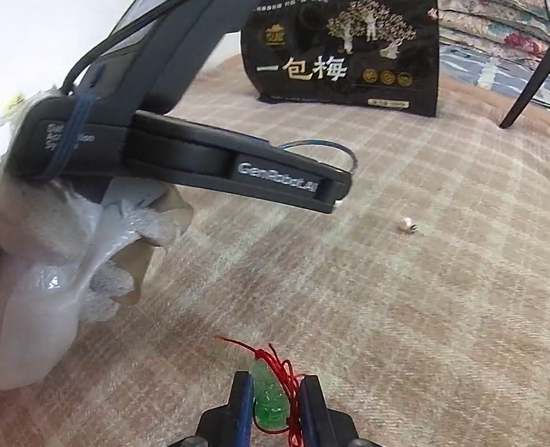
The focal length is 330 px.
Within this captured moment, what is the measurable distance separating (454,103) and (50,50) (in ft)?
1.83

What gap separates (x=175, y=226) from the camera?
14.9 cm

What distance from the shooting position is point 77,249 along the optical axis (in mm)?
109

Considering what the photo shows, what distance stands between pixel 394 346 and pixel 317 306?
0.145 ft

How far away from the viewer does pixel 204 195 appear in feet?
0.85

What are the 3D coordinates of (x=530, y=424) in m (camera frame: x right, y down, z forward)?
(0.116, 0.080, 0.095)

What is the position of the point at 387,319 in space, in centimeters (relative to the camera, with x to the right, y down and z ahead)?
(5.6, 4.5, 15.1)

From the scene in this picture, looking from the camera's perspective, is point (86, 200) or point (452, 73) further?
point (452, 73)

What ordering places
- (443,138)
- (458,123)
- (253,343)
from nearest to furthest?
(253,343)
(443,138)
(458,123)

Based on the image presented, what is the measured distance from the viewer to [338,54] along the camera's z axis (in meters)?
0.35

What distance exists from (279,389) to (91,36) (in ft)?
1.80

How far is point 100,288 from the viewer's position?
0.13 meters

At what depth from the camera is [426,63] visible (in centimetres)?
30.6

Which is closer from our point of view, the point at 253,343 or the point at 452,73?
the point at 253,343

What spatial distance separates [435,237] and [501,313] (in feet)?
0.21

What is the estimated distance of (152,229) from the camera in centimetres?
13.7

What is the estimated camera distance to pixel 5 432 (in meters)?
0.12

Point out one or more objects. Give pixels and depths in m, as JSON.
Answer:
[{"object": "small translucent green carved pendant", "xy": [272, 399], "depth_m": 0.101}]
